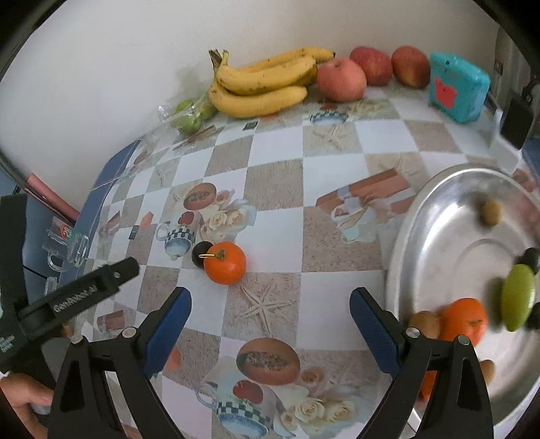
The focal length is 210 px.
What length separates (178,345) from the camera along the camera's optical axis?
0.556 feet

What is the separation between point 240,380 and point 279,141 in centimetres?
25.5

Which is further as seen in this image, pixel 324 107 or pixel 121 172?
pixel 121 172

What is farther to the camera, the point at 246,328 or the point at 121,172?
the point at 121,172

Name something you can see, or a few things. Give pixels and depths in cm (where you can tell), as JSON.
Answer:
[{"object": "green fruit", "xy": [518, 302]}, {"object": "teal box", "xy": [457, 86]}, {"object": "brown fruit", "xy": [491, 211]}, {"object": "loose orange", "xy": [225, 262], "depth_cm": 15.9}, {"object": "small dark fruit", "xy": [199, 261]}, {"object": "steel tray", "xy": [449, 257]}]

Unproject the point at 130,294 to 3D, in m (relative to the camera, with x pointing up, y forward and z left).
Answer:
(-0.083, 0.223, 0.186)

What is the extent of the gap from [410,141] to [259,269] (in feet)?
0.700

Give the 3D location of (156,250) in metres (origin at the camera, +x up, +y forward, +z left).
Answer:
(-0.023, 0.237, 0.144)

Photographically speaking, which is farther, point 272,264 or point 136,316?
point 136,316

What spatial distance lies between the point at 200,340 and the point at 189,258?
8.8 cm

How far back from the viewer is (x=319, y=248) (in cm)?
16.7

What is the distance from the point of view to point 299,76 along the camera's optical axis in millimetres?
232

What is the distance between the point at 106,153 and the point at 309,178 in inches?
29.25

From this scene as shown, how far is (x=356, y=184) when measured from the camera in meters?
0.178

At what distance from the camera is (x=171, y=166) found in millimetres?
306

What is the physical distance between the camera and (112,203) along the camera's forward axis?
344 millimetres

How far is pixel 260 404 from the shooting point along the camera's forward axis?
0.400 feet

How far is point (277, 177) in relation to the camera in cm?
21.3
